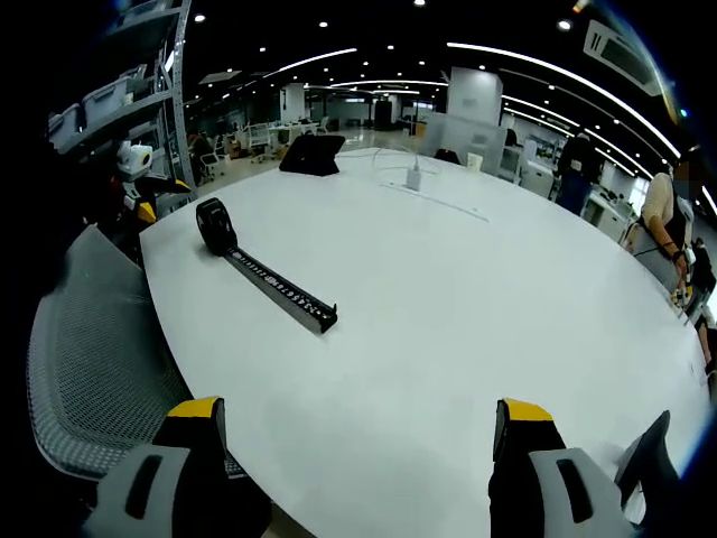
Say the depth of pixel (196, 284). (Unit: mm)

283 mm.

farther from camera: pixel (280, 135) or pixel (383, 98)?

Probably pixel (383, 98).

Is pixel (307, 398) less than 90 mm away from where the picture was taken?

no

